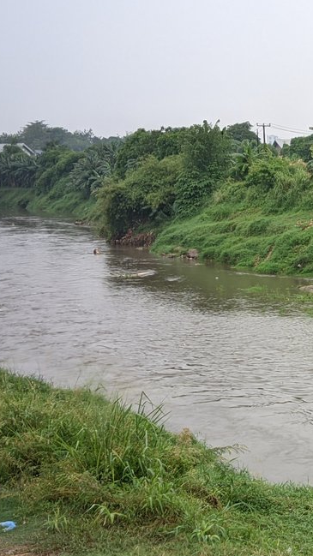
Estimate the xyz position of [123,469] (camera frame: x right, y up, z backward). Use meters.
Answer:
(-0.27, -1.55, -5.65)

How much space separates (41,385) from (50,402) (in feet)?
8.32

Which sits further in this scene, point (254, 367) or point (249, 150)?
point (249, 150)

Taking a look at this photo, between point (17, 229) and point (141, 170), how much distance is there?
42.6ft

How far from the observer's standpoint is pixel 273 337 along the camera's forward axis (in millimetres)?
14299

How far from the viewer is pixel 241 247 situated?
2572cm

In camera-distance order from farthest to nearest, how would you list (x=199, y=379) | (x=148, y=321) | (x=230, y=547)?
(x=148, y=321) → (x=199, y=379) → (x=230, y=547)

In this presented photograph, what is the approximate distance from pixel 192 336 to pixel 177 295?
5.17 meters

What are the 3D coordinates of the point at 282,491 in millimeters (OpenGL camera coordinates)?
(1140, -1931, -6352)

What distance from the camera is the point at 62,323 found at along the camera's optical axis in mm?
16183

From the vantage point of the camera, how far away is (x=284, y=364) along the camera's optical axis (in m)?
12.2

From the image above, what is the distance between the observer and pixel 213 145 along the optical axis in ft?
106

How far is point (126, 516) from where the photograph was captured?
4.98 meters

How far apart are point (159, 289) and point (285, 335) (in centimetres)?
680

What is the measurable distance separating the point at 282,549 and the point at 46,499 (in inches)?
72.8

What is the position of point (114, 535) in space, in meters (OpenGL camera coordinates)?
(-0.29, -1.79, -4.84)

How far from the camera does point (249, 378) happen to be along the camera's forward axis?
11393 mm

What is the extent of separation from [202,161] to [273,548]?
94.6 ft

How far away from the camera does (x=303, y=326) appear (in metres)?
15.1

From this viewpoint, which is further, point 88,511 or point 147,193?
point 147,193

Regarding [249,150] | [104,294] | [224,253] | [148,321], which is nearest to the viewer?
[148,321]

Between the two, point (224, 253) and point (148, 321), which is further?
point (224, 253)

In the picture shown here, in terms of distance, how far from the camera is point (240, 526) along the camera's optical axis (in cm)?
511
